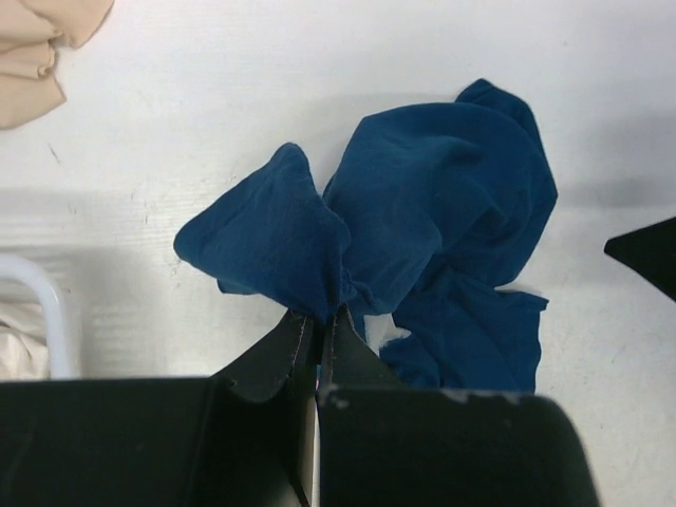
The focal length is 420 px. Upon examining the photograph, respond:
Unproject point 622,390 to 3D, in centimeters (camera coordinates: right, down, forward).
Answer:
(29.7, 13.7, 42.5)

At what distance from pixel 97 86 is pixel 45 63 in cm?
3.9

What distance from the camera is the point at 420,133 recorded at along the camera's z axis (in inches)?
13.82

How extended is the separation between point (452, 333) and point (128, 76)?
0.365 m

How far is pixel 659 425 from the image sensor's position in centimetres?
43.3

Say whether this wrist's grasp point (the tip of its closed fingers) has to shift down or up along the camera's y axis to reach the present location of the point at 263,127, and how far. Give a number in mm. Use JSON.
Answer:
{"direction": "up", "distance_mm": 132}

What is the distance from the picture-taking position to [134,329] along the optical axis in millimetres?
362

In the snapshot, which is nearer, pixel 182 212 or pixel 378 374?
pixel 378 374

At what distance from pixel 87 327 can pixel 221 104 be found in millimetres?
226

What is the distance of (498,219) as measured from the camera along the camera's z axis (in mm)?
355

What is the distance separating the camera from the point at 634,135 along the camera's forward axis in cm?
40.9

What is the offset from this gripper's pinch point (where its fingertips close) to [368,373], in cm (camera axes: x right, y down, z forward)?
(1.1, 0.5, -6.9)

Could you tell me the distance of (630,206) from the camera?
1.356ft

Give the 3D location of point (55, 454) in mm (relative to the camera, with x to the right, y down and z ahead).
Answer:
(-21, 15, 30)

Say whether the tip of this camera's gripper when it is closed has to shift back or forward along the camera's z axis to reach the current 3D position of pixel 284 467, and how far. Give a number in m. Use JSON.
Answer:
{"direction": "back", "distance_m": 0.087}

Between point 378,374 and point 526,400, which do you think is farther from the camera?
point 378,374

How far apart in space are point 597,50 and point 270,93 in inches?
12.51

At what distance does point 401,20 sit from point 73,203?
0.330 m

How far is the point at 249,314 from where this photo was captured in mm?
374

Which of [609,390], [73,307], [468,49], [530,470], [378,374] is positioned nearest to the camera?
[530,470]

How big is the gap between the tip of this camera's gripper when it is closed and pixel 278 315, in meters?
0.235

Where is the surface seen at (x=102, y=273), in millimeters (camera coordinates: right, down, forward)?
(-201, 13, 356)

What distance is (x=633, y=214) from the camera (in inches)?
16.30

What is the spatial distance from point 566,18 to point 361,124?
0.230 m

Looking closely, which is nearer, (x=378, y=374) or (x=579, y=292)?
(x=378, y=374)

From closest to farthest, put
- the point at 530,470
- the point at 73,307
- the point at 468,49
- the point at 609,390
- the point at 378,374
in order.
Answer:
the point at 530,470 → the point at 378,374 → the point at 73,307 → the point at 468,49 → the point at 609,390

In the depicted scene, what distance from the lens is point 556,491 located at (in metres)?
0.029
